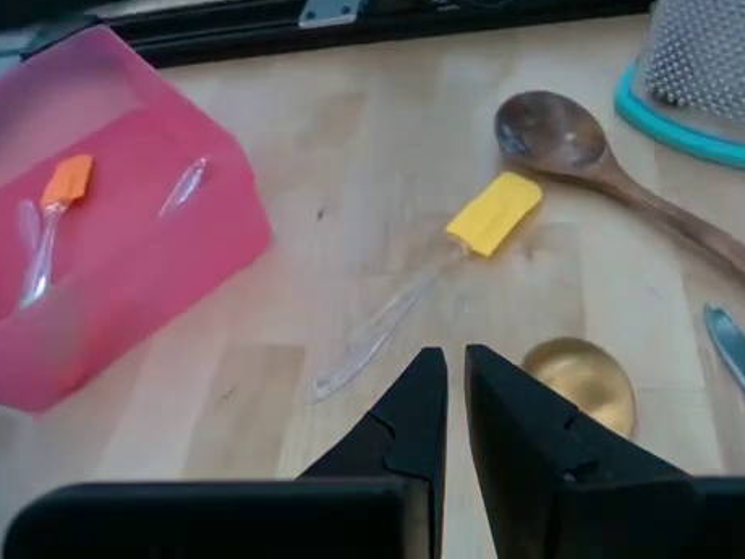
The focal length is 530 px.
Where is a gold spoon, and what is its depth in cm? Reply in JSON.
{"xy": [582, 386], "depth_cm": 20.5}
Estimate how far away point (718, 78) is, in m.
0.266
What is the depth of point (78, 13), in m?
0.529
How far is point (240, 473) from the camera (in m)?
0.238
